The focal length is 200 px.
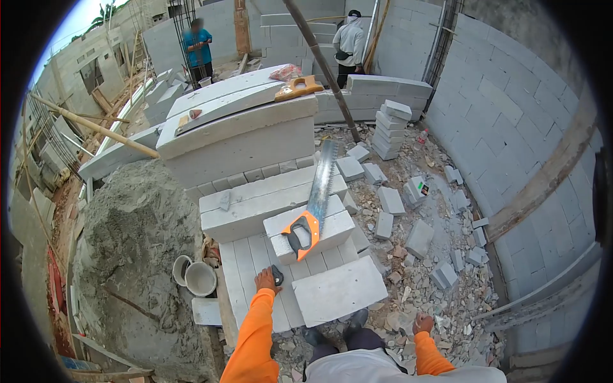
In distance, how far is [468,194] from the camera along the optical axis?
68.11 inches

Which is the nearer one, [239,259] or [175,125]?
[175,125]

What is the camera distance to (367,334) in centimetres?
66.1

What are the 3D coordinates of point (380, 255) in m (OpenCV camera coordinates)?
(0.540, 0.449, 1.378)

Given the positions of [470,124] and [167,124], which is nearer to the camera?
[167,124]

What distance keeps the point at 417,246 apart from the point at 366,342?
1.08 m

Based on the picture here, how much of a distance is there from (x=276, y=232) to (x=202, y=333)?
3.774 feet

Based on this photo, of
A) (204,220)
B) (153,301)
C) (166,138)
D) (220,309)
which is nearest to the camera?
(166,138)

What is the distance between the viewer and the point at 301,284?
0.70m

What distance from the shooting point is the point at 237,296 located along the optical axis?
2.392 feet

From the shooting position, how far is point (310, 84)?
596 millimetres

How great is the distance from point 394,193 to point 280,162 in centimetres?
117.5

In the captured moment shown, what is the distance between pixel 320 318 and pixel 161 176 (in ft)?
6.50

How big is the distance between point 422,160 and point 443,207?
61.9cm

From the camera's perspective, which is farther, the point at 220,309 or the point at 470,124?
the point at 470,124

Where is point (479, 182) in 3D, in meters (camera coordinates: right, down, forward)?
(1.888, -0.156, 1.567)

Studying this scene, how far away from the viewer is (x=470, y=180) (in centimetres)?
168.5

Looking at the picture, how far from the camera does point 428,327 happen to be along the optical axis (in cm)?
48.2

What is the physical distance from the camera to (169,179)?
1.63m

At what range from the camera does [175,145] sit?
54.8 cm

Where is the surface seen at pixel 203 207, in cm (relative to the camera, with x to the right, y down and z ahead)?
(-42.5, 4.5, 70.7)

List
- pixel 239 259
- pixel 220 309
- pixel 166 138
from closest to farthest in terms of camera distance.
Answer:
1. pixel 166 138
2. pixel 239 259
3. pixel 220 309

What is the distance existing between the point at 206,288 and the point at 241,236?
72.0 cm
